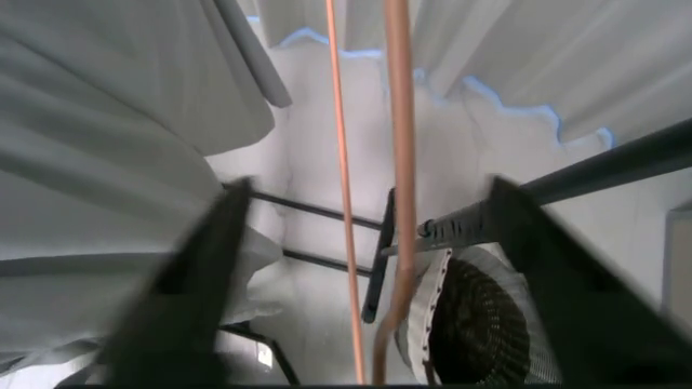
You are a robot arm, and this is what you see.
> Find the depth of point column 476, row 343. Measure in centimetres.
~92.3 centimeters.
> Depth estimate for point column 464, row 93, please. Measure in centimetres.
~114.6 centimeters.
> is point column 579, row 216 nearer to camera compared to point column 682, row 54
Nope.
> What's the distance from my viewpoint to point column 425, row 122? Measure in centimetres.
~112.4 centimeters.
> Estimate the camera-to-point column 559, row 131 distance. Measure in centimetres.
~115.1 centimeters.
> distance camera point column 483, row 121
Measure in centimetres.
~113.3 centimeters.
